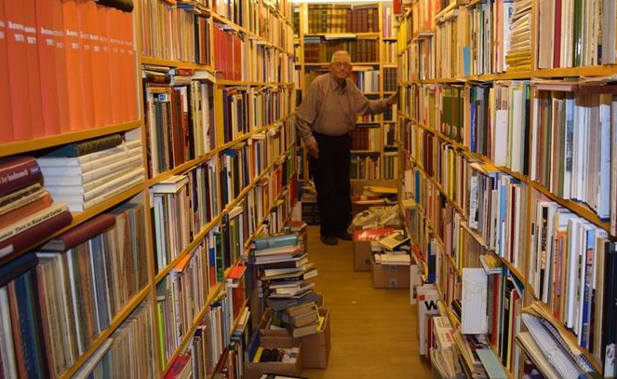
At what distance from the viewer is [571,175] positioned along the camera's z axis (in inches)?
52.5

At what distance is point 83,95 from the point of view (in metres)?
1.32

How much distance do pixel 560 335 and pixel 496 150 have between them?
2.45 ft

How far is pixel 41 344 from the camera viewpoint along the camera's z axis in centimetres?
111

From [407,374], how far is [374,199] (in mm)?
3359

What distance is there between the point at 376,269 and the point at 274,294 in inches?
55.4

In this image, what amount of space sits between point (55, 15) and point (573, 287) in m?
1.25

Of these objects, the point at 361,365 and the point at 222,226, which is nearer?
the point at 222,226

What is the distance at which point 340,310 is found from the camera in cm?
423

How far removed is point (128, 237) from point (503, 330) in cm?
131

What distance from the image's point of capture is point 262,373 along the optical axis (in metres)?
3.06

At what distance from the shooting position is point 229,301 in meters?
2.80

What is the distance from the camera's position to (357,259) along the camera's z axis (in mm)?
5048

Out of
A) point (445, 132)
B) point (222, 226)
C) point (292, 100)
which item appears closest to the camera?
point (222, 226)

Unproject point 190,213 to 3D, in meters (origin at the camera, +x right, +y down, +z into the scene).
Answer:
(-0.43, 0.09, 2.16)

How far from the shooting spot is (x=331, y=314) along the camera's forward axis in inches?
164

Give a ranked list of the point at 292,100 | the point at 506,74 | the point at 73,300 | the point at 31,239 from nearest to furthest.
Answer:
the point at 31,239 → the point at 73,300 → the point at 506,74 → the point at 292,100

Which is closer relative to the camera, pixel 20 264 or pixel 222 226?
pixel 20 264

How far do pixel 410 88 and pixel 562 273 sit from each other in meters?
3.86

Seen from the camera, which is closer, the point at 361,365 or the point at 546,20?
the point at 546,20

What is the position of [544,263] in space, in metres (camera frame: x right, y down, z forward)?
(0.62, 0.19, 1.53)

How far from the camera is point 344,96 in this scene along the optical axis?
221 inches

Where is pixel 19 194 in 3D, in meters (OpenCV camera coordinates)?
(-0.50, 0.01, 1.03)
